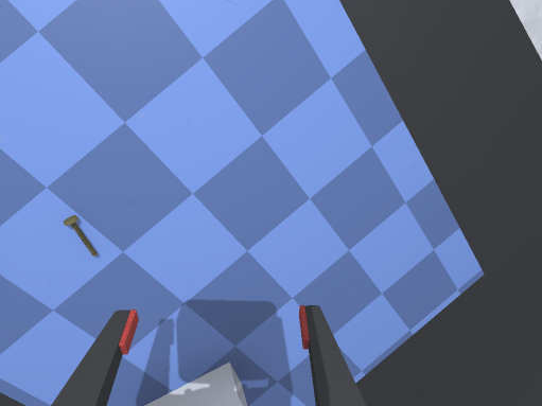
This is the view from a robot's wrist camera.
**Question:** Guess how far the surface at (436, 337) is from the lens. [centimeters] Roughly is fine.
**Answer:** 32

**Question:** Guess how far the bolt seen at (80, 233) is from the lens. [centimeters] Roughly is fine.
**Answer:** 20

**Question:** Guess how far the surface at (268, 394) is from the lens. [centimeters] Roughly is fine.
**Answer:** 29

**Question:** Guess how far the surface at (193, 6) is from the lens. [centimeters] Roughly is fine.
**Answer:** 18

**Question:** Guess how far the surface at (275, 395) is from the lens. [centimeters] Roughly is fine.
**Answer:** 29

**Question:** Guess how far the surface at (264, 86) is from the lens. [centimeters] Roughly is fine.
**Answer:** 21

